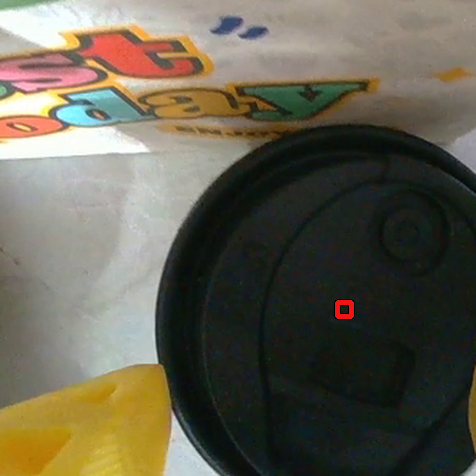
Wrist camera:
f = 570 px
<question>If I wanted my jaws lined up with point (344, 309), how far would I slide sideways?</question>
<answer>right by 0.5 centimeters</answer>
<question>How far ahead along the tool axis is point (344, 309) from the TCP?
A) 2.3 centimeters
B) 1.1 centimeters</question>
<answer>A) 2.3 centimeters</answer>
